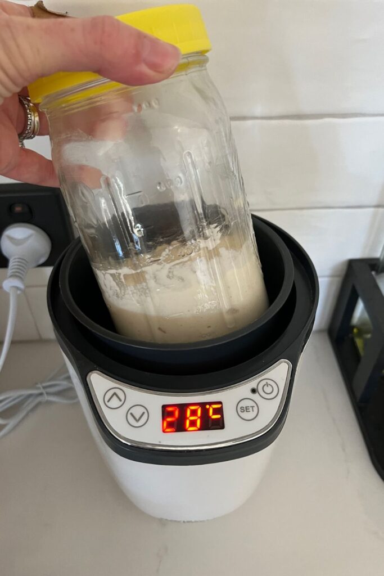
**Question:** For this photo, is the yellow plastic lid at [149, 23] or the sourdough starter at [185, 291] closer to the camera?
**Answer:** yellow plastic lid

**Question:** At what distance from the camera does the glass jar at [159, 197] appear? [inches] Number only.
**Answer:** 13.7

**Question:** Which of the spot at pixel [267, 42] or the spot at pixel [127, 118] is the shorter distance from the camera?
**Answer:** spot at pixel [127, 118]

**Question:** What is the distance between the camera and the black plastic rim at [180, 346]? [inches] Number only.
**Answer:** 12.6

**Question:** Verify: the spot at pixel [1, 27] has smaller depth from the camera than the spot at pixel [162, 356]. Yes or no?
**Answer:** yes

**Question:** From the yellow plastic lid at [149, 23], how far is the glass jar at [159, 197]? [inches] Number only.
**Answer:** 3.6

**Question:** What distance separates the sourdough starter at [185, 291] from the black plastic rim at [180, 346]? [inches] Number only.
**Answer:** 1.3

